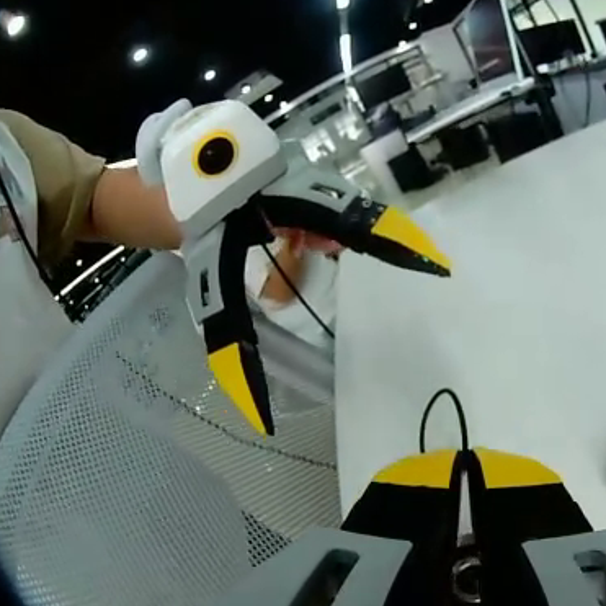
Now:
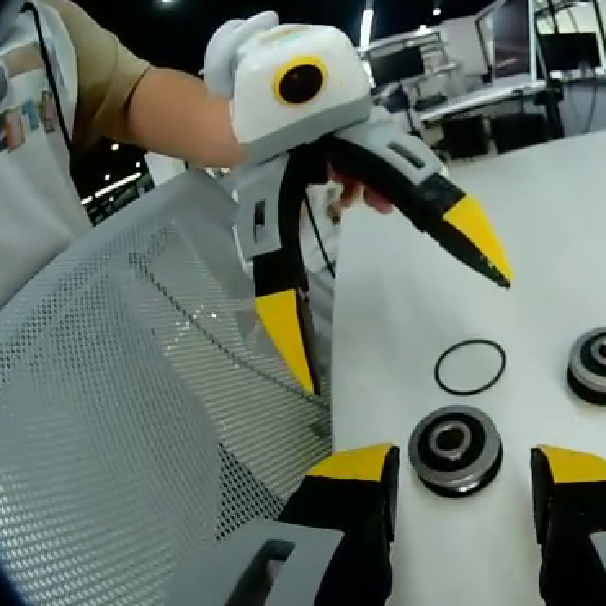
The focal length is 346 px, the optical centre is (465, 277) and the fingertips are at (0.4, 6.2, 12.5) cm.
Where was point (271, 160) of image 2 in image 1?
[210, 231]
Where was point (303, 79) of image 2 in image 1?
[216, 152]
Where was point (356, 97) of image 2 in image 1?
[268, 156]
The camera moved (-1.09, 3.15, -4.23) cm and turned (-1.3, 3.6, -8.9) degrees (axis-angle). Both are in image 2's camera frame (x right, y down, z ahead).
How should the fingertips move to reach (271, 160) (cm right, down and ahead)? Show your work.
In image 1: (210, 231)
Lens distortion: too large to triangulate
Depth ~ 16.4 cm
Right of the camera ~ -10.9 cm
Down from the camera ~ -6.6 cm
Offset = (right, down, depth) - fingertips = (-10.9, -6.6, 16.4) - (0.4, 6.2, 12.5) = (-11.3, -12.8, 3.9) cm
Between the fingers? no
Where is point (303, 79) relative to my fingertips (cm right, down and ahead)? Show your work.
In image 1: (216, 152)
Lens distortion: too large to triangulate
Depth ~ 13.1 cm
Right of the camera ~ -7.7 cm
Down from the camera ~ -9.4 cm
Offset = (right, down, depth) - fingertips = (-7.7, -9.4, 13.1) - (0.4, 6.2, 12.5) = (-8.1, -15.6, 0.6) cm
Between the fingers? no
